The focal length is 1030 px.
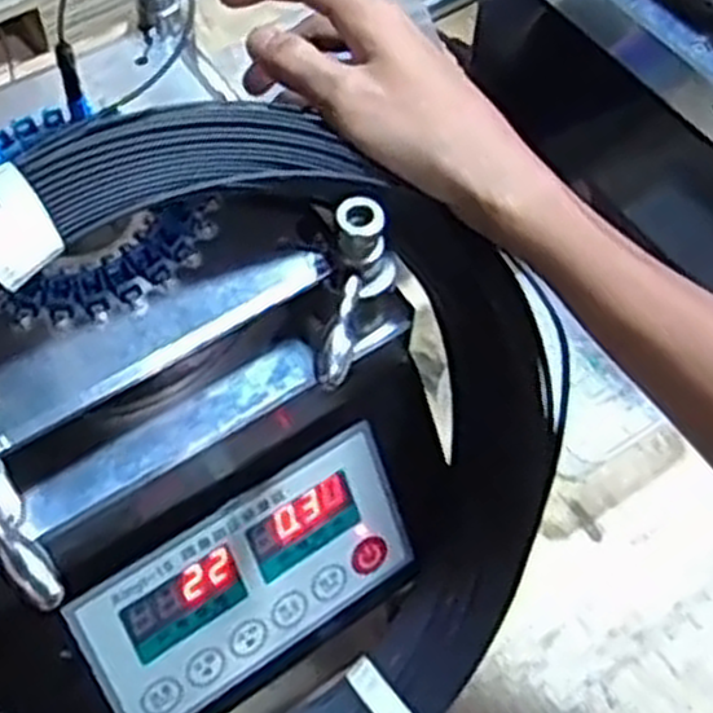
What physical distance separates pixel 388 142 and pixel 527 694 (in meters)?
0.357

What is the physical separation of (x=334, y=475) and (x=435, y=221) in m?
0.140

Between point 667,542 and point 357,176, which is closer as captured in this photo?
point 357,176

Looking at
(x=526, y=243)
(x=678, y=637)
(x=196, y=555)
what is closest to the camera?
(x=526, y=243)

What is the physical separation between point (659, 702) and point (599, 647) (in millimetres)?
41

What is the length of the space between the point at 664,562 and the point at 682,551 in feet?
0.044

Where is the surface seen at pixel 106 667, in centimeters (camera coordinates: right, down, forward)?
(-10.6, 12.7, 46.6)

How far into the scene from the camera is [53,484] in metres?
0.417

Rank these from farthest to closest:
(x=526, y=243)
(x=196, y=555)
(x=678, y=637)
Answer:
(x=678, y=637), (x=196, y=555), (x=526, y=243)

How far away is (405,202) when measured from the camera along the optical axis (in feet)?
1.387

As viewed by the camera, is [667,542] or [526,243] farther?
[667,542]

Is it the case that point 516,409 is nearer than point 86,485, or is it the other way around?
point 86,485

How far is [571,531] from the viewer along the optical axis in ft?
2.192

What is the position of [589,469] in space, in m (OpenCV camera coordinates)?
(0.148, 0.068, 0.683)

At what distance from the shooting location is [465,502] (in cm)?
51.9

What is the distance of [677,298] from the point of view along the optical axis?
0.404 meters

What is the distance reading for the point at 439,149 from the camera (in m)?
0.400

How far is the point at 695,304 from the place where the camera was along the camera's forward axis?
405 millimetres

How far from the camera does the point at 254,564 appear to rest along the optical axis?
491 mm

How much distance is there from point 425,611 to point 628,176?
1.080 feet

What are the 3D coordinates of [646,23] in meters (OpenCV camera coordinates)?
(0.166, -0.190, 0.570)

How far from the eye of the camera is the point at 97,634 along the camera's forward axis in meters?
0.459

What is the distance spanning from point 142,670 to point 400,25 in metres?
0.299
